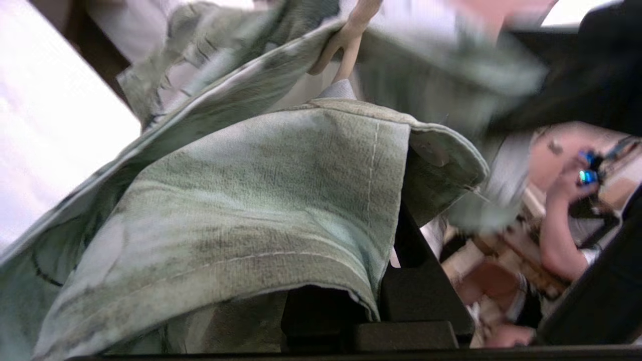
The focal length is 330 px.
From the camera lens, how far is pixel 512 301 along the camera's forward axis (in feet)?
4.958

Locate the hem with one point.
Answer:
[282,269]
